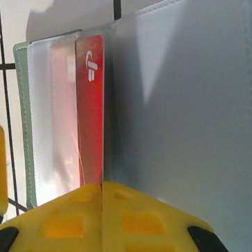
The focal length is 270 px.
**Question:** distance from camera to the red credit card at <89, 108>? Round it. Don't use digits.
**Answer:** ten centimetres

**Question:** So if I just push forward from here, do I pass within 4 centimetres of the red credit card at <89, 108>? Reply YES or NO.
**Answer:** YES

